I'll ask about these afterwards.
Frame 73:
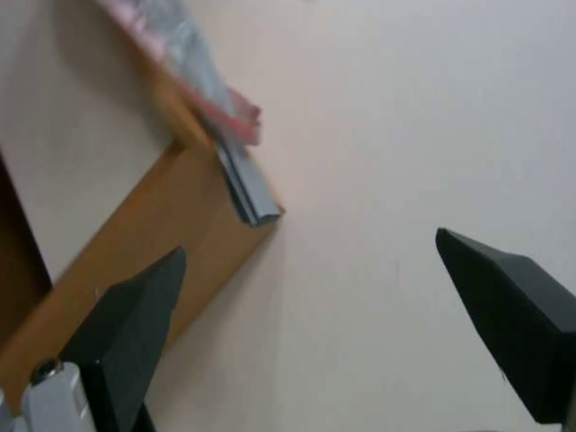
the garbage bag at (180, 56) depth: 261 millimetres.
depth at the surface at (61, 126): 284 millimetres.
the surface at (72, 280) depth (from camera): 267 millimetres.
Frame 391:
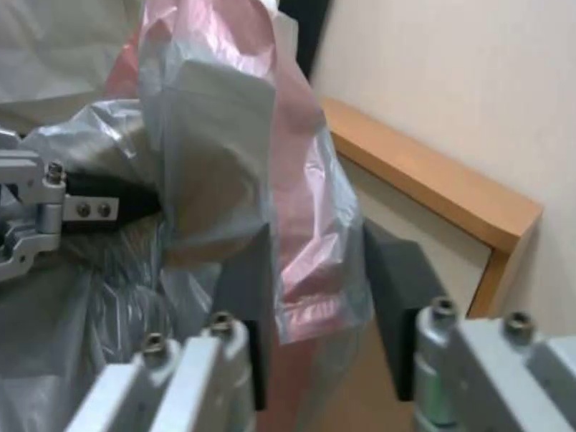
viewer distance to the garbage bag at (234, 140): 141 millimetres.
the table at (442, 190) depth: 312 millimetres.
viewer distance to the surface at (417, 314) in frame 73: 495 millimetres.
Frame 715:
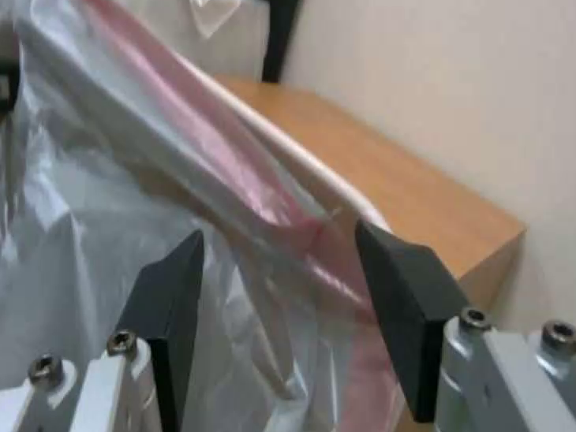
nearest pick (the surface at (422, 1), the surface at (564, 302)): The surface at (564, 302).
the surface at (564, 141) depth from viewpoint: 520 millimetres.
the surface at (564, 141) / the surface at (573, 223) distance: 80 millimetres.
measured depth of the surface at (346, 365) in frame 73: 515 millimetres.
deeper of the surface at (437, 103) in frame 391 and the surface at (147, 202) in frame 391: The surface at (437, 103) in frame 391.
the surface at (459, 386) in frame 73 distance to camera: 471 millimetres.
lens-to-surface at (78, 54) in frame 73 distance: 286 millimetres.
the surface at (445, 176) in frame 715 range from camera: 591 millimetres.
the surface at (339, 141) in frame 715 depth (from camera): 519 millimetres.
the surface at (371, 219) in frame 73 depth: 526 millimetres.
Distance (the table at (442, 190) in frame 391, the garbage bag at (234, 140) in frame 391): 236 millimetres.
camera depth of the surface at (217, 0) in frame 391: 141 millimetres.
